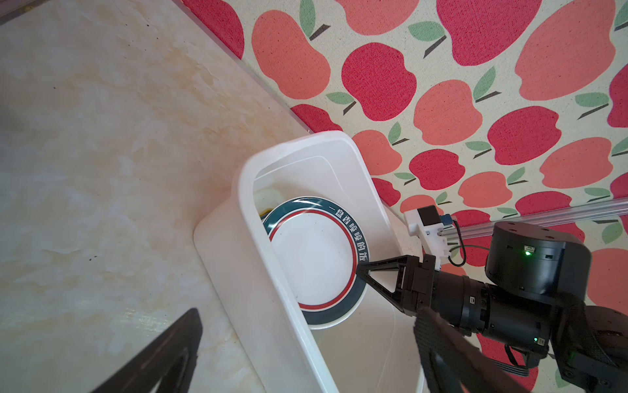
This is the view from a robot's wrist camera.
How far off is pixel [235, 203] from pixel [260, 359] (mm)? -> Approximately 220 mm
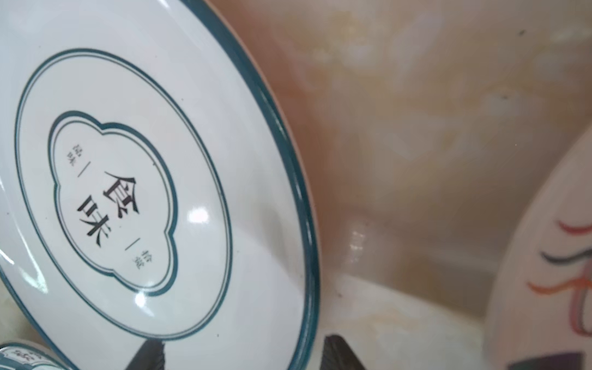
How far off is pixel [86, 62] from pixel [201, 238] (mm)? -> Approximately 72 mm
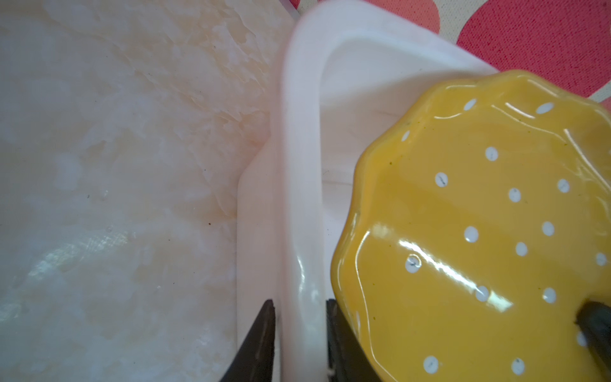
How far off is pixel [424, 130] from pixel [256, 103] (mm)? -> Approximately 189 mm
